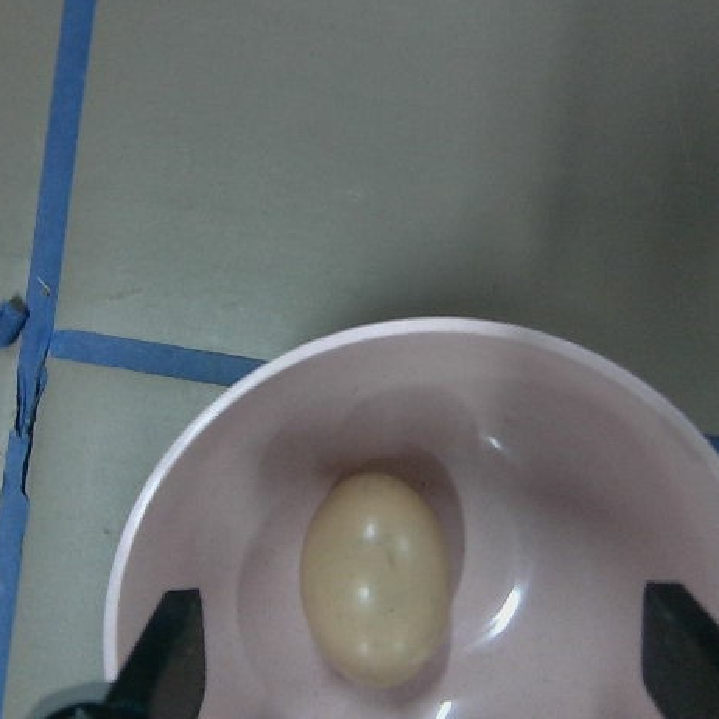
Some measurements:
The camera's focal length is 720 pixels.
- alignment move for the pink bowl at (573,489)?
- right: 48 mm; up: 12 mm
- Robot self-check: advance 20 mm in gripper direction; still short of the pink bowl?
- yes
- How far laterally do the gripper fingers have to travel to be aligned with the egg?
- left: 9 mm
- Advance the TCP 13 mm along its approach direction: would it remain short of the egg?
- yes
